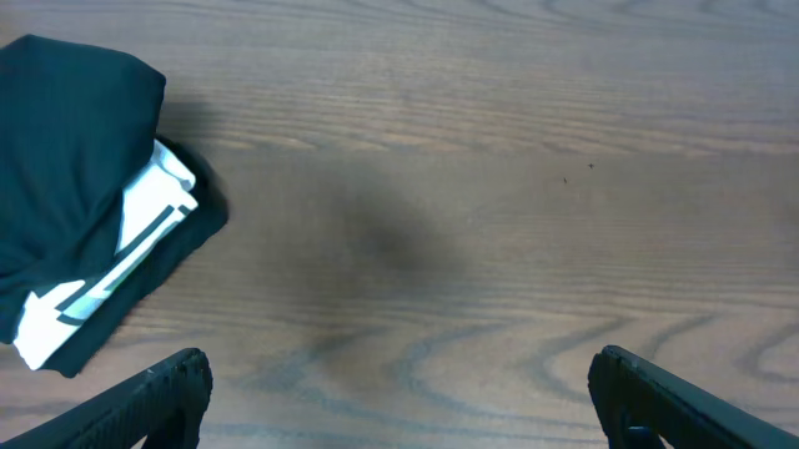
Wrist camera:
Tell me how far the end effector's fingertips are from the white garment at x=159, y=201. Report lengths in cm. -> About 25.4 cm.
Would a 50 cm advance of the TCP along its approach vector fall short of the black cloth at x=81, y=92? -> No.
Tell me the sideways offset of the black cloth at x=81, y=92 relative to the end effector. Report lengths in cm. -> Left 20.9 cm.
